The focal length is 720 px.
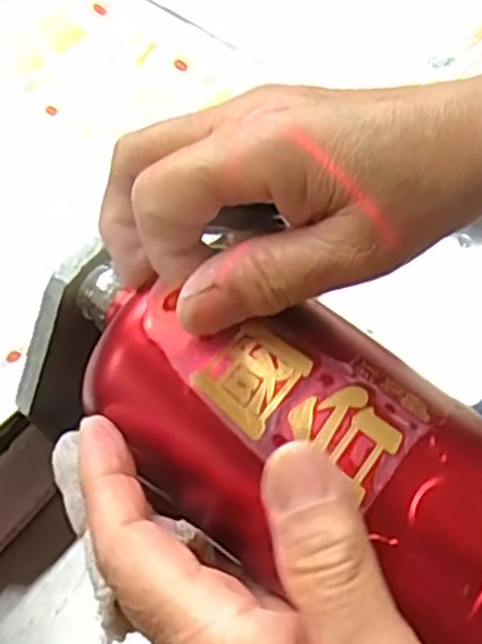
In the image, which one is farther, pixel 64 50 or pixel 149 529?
pixel 64 50

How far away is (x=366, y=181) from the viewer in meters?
0.194

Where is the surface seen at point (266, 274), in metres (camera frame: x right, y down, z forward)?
(0.008, -0.014, 0.211)

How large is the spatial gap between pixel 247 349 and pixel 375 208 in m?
0.061

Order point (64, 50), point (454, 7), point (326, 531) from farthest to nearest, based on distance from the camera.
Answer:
point (454, 7), point (64, 50), point (326, 531)

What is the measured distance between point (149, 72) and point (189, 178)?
28.9cm

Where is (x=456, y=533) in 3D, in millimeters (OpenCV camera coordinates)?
(63, 60, 215)

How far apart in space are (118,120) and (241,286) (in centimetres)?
27.5

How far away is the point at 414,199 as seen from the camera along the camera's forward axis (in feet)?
0.647

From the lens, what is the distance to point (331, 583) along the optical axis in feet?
0.588

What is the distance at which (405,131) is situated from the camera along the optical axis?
0.197m

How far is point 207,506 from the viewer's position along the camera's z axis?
0.775 ft

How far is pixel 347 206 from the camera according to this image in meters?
0.199

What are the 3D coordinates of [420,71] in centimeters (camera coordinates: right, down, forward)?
(12.8, -17.8, 48.6)

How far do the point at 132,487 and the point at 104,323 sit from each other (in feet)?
0.252

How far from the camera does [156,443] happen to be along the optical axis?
24.1 centimetres

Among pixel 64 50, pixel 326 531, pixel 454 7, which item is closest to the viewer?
pixel 326 531

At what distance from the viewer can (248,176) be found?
19.8 centimetres

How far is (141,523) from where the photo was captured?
213 mm

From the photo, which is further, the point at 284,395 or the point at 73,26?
the point at 73,26

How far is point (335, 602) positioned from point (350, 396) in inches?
2.45

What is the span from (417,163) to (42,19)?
39.4cm

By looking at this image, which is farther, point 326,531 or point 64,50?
point 64,50
